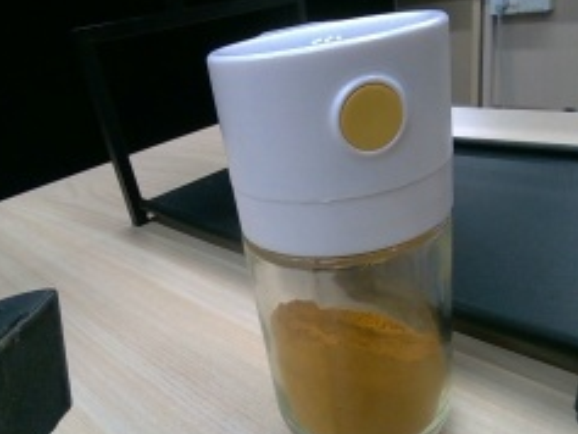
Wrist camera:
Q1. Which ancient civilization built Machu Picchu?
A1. The Inca civilization built Machu Picchu in the 15th century.

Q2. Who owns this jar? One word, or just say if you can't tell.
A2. Unknown

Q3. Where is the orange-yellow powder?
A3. The powder is in the clear glass container with the white top.

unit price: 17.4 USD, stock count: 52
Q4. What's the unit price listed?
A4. 17.4 USD

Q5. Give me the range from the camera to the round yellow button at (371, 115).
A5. 0.113 m.

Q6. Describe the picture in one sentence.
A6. A clear jar with a white lid and a round yellow button holds orange-yellow powder, standing on a light wood-look surface with dark objects around it.

